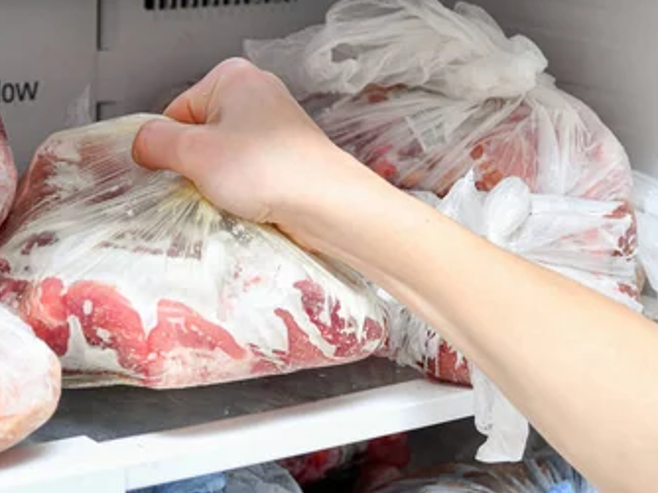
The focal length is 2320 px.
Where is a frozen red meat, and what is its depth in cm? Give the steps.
Position in the image: (166, 275)
Endpoints: (8, 223), (375, 350)
Size in the image = √((375 − 8)² + (350 − 223)²) = 388 px
Real size ≈ 21.4 cm
Distance from the camera = focal length × real size ÷ size in the image = 2320 × 21.4 ÷ 388 = 128.0 cm
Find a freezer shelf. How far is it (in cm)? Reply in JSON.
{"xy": [101, 460], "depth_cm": 121.7}
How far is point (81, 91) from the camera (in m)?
1.541
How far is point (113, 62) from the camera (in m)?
1.566
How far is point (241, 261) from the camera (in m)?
1.288
